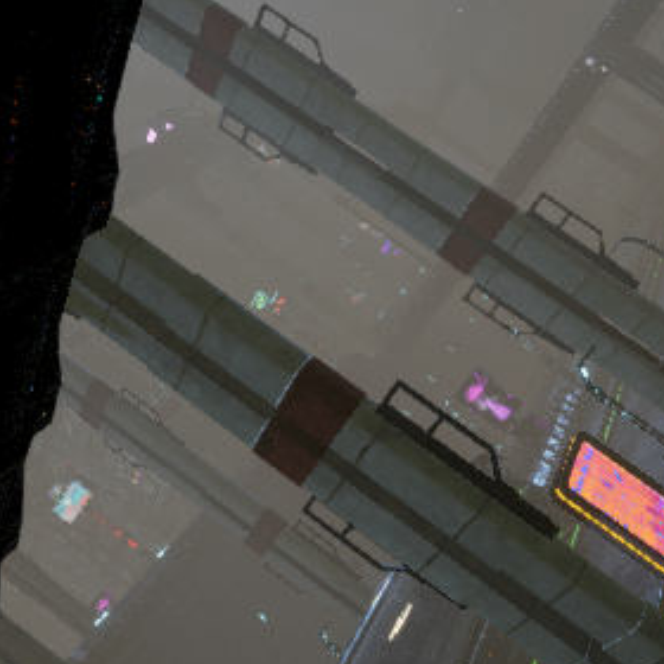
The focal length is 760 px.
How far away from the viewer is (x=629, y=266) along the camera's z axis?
6456 centimetres

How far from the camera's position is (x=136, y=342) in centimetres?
1357

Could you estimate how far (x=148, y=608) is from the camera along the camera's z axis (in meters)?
38.8

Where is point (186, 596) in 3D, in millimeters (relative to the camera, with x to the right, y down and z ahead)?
(-8208, 14795, 39941)

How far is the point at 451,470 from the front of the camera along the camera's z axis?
12.2 m

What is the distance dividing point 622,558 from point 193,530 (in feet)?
84.7

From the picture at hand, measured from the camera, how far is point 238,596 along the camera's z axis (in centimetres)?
4147

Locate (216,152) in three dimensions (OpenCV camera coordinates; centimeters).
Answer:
(-1231, -1776, 8098)

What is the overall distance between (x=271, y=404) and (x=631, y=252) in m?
62.2

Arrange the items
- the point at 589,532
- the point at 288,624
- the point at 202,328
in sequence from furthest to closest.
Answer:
the point at 288,624 > the point at 589,532 > the point at 202,328

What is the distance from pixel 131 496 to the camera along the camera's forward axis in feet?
214

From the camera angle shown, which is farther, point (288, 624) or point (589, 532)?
point (288, 624)

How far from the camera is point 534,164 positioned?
55172 millimetres

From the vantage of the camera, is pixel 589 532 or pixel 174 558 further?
pixel 174 558

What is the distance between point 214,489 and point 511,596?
19543mm

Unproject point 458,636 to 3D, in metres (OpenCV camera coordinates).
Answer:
(4.09, 10.06, 24.11)

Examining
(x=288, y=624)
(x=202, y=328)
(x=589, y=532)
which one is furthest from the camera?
(x=288, y=624)

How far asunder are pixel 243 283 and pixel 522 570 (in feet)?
231

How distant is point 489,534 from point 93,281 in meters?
8.19

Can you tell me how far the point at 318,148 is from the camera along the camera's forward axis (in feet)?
74.1

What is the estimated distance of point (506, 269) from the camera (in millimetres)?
21699

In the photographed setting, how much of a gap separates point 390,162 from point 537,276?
5.02 meters
